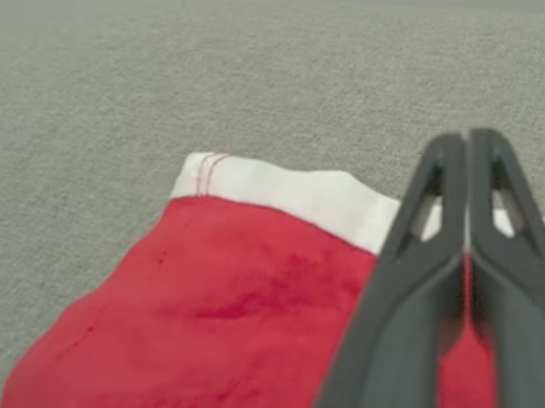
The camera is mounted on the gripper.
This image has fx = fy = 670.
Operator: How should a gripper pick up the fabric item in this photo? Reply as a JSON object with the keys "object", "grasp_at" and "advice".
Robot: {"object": "red fabric item with a white band", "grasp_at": "the white band along its edge", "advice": "Pinch the cloth between the fingers and lift slowly, since it is soft and will change shape."}
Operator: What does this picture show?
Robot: A dark gripper is positioned over a red piece of fabric with a white band, which lies on a grey textured surface.
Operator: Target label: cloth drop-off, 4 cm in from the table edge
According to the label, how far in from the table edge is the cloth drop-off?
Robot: The label puts the cloth drop-off 4 cm in from the table edge.
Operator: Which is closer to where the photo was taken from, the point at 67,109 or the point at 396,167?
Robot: The point at 396,167.
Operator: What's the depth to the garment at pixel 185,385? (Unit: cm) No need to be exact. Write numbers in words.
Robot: Sixteen centimetres.
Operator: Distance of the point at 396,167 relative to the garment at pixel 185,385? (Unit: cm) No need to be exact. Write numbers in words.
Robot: Thirteen centimetres.
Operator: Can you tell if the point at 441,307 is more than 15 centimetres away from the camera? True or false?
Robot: False.
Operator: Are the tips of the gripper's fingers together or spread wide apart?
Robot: Together, or nearly so
